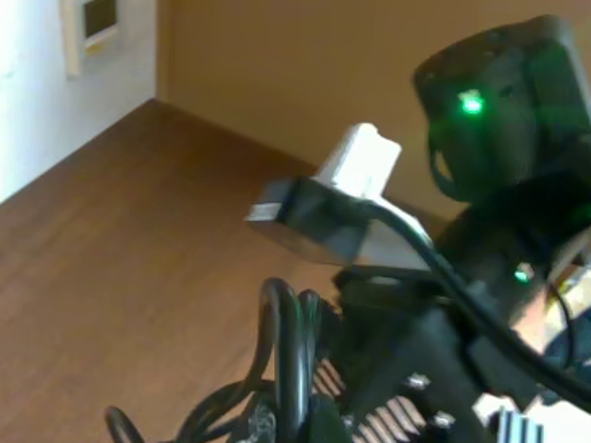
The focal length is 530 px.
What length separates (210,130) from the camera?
39.89 inches

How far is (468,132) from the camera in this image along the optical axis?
0.776 feet

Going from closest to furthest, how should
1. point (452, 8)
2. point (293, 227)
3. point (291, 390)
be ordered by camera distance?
point (291, 390), point (293, 227), point (452, 8)

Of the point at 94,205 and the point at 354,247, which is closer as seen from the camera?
the point at 354,247

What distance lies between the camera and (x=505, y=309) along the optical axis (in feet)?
0.785

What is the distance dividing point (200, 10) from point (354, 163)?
30.62 inches

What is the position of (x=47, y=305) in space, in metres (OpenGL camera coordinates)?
(-0.309, -0.106, -0.658)

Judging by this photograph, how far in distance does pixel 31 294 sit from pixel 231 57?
0.516 m

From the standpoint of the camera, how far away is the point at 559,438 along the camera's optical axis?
2.317ft

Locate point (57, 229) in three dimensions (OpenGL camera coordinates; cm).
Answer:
(-33.8, -1.2, -75.2)

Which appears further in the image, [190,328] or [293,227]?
[190,328]

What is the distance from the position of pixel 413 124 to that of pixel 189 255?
1.380 ft

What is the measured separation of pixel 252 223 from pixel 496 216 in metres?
0.116

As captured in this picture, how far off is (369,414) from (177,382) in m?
0.461

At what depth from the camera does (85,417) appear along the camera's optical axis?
564 millimetres

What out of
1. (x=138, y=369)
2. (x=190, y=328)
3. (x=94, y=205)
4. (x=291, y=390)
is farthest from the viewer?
(x=94, y=205)

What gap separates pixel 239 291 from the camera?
738 millimetres

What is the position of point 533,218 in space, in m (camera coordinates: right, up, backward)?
(0.113, 0.001, -0.248)

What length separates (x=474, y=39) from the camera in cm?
24.8

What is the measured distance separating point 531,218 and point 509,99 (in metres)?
0.059

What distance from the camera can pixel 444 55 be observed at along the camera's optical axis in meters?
0.250

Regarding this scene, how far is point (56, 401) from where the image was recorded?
57.0 cm

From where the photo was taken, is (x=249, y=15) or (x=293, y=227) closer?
(x=293, y=227)
